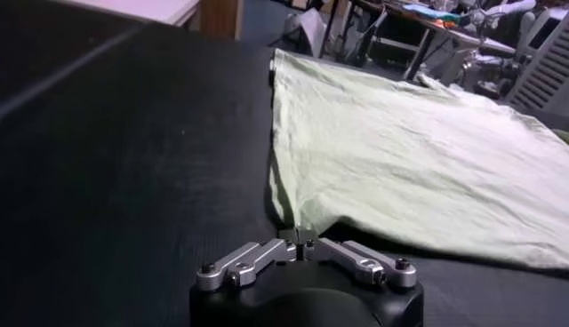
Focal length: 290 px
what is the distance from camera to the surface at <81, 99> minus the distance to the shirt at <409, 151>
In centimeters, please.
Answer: -6.5 centimeters
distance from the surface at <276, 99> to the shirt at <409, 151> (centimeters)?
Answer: 18.9 centimeters
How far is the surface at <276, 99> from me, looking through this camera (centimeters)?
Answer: 39.9 centimeters
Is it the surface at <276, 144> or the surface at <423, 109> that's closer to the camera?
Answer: the surface at <276, 144>
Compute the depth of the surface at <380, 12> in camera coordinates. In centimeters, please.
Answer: 204.0 centimeters
